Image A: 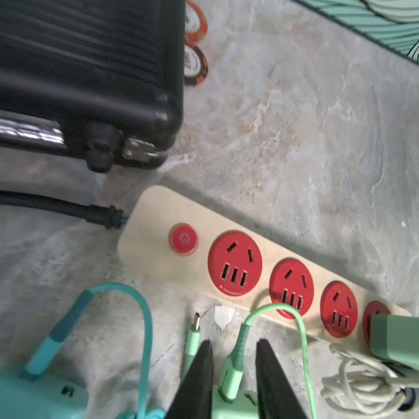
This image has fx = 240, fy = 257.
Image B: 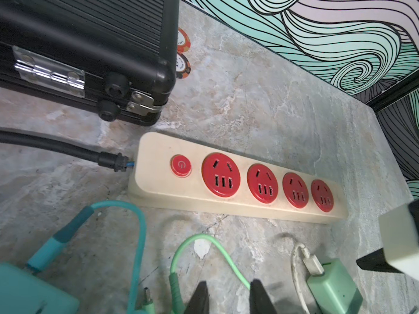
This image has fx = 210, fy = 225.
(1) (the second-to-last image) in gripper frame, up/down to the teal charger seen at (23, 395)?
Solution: down: 1.9 centimetres
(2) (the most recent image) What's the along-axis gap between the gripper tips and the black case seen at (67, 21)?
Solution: roughly 7.8 centimetres
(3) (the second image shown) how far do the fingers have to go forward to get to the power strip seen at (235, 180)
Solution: roughly 9.4 centimetres
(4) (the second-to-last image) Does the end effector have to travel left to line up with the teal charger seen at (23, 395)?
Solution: yes
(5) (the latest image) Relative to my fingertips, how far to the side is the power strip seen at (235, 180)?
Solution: right: 0.5 centimetres
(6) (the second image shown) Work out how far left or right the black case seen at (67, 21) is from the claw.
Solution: left: 9.2 centimetres
